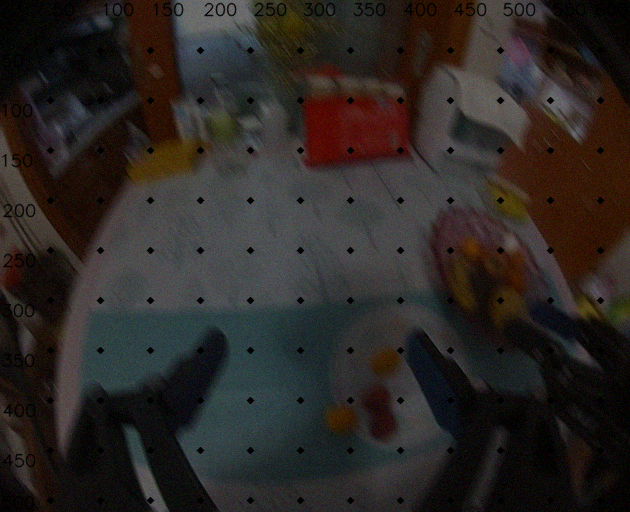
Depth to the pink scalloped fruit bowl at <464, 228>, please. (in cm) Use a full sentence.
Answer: From where the picture was taken, the pink scalloped fruit bowl at <464, 228> is about 38.4 cm away.
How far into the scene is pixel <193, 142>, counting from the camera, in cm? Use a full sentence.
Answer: The distance between the camera and pixel <193, 142> comes out to 49.3 cm.
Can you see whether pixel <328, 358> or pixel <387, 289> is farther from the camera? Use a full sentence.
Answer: In terms of distance to the camera, between pixel <328, 358> and pixel <387, 289> the larger belongs to pixel <387, 289>.
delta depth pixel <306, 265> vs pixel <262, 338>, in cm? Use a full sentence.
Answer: Relative to pixel <262, 338>, pixel <306, 265> is further back by 6.8 cm.
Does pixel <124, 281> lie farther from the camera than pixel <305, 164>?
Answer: no
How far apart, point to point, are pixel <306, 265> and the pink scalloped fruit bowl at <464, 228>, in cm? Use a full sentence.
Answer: Pixel <306, 265> and the pink scalloped fruit bowl at <464, 228> are 30.2 cm apart.
